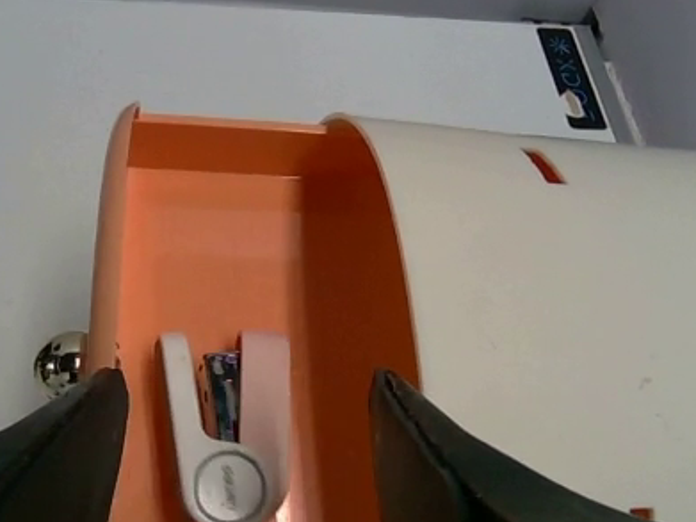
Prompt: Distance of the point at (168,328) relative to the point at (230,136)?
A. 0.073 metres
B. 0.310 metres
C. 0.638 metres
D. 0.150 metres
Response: A

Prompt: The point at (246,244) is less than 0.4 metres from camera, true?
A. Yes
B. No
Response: A

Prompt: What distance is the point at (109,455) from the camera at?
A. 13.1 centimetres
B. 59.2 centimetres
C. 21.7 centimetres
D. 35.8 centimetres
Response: A

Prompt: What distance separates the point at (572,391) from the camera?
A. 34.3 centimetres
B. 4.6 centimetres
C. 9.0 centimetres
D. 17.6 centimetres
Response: D

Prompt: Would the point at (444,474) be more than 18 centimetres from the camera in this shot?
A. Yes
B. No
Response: B

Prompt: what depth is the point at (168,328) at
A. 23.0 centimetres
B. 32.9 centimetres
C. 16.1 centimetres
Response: A

